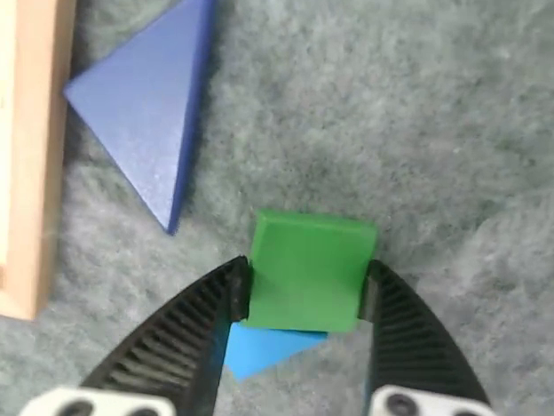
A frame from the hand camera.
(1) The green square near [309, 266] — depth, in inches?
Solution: 4.5
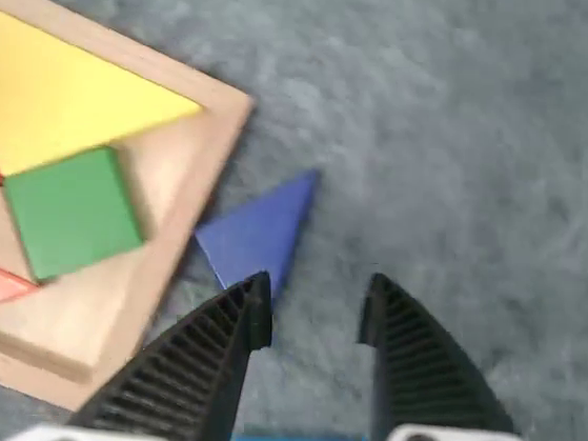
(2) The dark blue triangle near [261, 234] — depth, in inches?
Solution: 6.7
